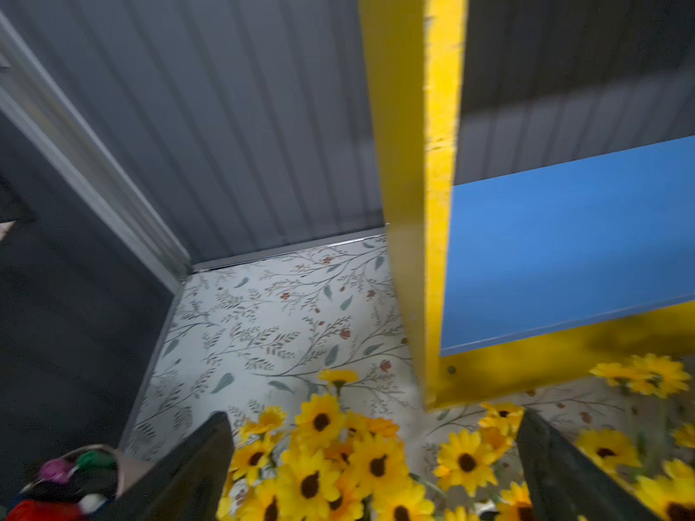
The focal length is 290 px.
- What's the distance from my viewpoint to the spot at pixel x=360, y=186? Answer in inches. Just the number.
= 20.6
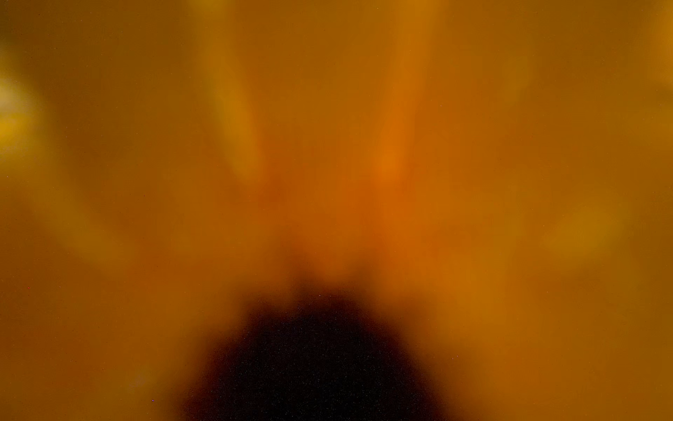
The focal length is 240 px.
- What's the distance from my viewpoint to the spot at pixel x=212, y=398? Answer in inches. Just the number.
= 0.8
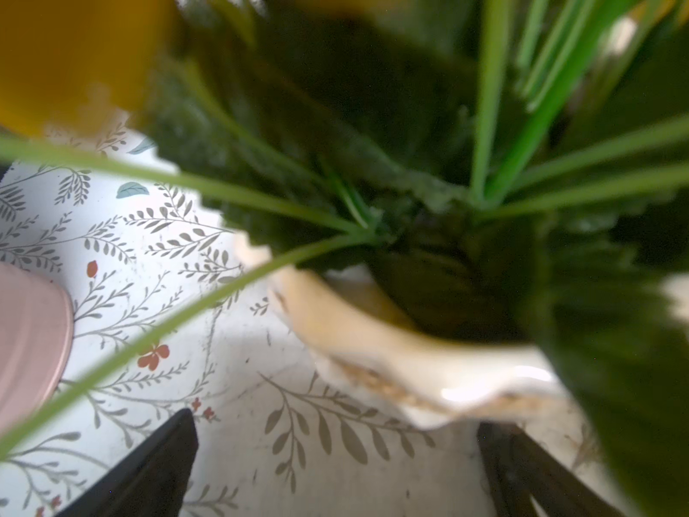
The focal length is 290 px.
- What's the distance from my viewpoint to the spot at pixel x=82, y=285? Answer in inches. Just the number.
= 5.7
